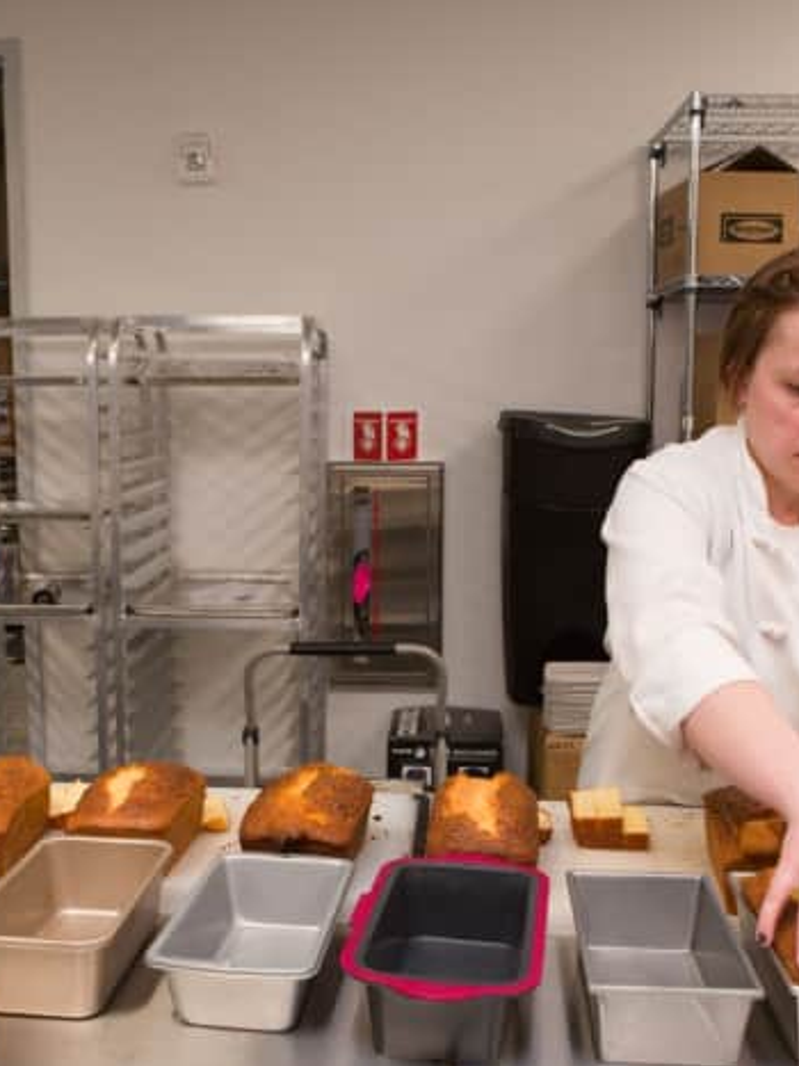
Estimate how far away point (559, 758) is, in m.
3.086
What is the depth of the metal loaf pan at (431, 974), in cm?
108.1
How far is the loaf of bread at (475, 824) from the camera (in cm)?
128.5
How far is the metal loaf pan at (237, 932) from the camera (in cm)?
114.1
